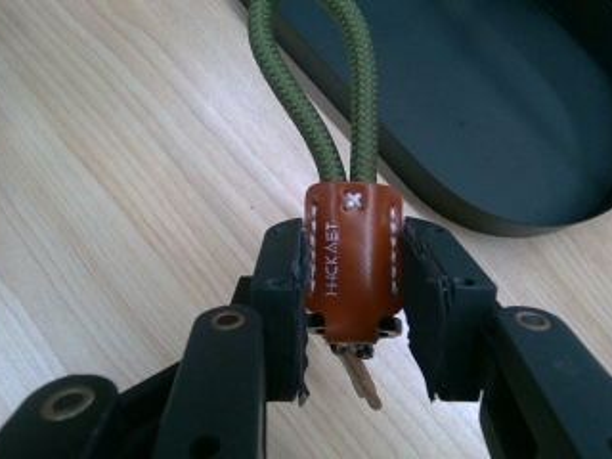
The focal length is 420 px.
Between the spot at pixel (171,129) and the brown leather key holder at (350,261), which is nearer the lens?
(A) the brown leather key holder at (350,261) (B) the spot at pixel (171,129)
(A)
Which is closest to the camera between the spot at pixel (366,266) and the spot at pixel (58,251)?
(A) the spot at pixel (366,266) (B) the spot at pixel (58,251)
(A)
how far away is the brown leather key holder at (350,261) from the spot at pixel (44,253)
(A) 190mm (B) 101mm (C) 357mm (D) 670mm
(A)
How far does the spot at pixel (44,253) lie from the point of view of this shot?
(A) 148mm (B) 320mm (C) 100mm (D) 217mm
(D)
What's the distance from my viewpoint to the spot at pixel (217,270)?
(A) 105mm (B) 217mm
(B)
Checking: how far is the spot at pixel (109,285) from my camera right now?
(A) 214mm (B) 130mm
(A)
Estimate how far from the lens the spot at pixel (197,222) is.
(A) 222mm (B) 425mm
(A)
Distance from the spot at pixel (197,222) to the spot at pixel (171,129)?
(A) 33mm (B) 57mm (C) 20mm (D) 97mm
(B)
